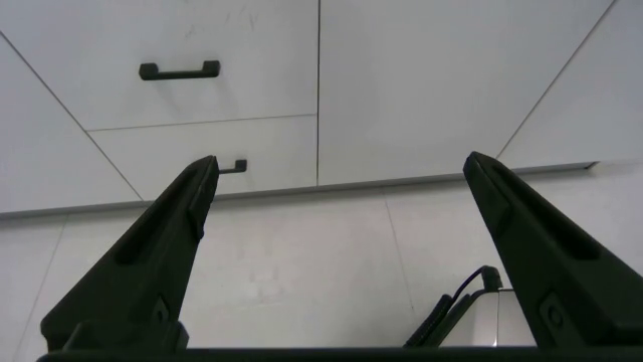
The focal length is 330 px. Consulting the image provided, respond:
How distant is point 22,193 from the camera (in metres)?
0.62

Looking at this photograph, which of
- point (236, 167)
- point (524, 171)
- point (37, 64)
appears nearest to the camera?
point (37, 64)

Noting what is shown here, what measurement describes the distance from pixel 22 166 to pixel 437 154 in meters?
0.76

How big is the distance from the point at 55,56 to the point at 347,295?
2.041 ft

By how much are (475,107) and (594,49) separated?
0.596ft

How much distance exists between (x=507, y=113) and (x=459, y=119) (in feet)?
0.29

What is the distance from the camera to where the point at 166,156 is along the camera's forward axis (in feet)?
1.93

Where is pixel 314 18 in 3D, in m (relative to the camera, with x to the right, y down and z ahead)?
(-0.005, -0.212, 0.414)

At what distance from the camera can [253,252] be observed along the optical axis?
0.74m

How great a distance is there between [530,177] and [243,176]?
75.3 centimetres

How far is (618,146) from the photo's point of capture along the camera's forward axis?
0.73 m

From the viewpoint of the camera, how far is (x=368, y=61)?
1.556ft

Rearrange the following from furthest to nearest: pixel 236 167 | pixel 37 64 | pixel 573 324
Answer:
pixel 236 167, pixel 37 64, pixel 573 324

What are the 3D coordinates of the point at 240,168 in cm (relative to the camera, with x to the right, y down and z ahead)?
(-14.8, -3.3, 61.9)

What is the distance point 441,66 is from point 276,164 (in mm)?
334

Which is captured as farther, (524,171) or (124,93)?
(524,171)

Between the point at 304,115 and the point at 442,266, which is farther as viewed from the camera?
the point at 442,266

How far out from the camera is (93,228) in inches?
30.65

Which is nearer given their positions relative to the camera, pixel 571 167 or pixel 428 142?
pixel 428 142

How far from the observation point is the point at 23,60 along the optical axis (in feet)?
1.39

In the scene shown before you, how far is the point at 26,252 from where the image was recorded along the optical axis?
739mm

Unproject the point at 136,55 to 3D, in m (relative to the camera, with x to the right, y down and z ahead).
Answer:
(-0.240, -0.171, 0.430)

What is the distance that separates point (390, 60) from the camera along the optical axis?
47.9 cm
